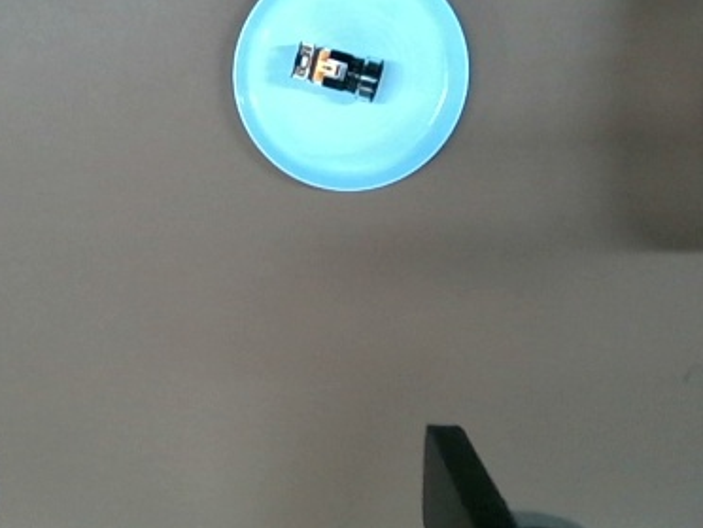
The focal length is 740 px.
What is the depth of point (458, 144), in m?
0.608
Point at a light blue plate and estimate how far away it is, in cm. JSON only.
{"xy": [356, 4], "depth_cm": 58.3}
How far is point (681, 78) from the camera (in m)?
0.590
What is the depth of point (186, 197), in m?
0.624
